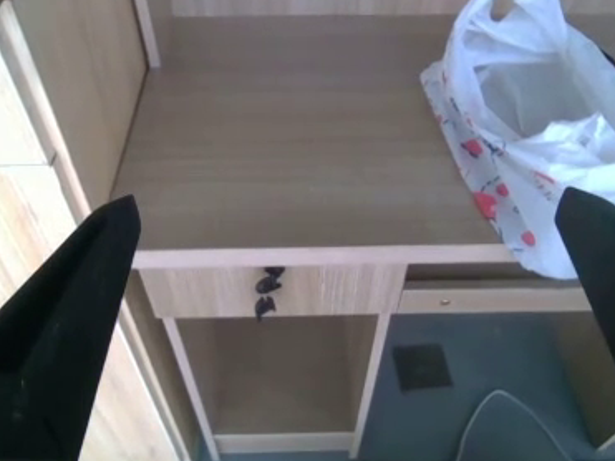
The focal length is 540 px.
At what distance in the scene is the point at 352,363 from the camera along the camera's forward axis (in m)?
0.931

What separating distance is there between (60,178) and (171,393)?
443 mm

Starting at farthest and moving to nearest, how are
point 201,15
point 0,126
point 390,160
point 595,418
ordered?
point 595,418 → point 201,15 → point 390,160 → point 0,126

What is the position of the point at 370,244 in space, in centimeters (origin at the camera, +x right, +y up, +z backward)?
(6.1, -1.5, -52.6)

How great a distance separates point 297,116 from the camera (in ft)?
2.126

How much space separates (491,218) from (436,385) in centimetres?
65.5

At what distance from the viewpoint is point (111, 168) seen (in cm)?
56.1

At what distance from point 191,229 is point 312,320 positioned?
59.2 centimetres

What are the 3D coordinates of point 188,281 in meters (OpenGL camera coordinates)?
(-0.123, -0.054, -0.563)

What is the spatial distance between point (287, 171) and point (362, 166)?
0.082 m

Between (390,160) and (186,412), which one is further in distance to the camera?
(186,412)

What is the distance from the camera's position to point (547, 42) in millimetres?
660

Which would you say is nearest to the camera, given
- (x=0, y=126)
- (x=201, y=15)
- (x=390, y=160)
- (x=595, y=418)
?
(x=0, y=126)

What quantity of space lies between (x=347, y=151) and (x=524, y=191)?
0.194m

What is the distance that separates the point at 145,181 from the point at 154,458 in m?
0.545

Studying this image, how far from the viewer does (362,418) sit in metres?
0.872

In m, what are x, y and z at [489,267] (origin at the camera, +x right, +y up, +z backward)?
(0.203, -0.043, -0.610)

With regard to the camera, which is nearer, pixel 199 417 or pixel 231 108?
pixel 231 108

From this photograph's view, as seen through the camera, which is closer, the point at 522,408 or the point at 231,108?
the point at 231,108

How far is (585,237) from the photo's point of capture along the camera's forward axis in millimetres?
116

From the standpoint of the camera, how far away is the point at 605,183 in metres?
0.456

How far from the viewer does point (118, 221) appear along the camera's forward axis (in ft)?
0.387

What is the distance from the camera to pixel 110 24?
22.21 inches
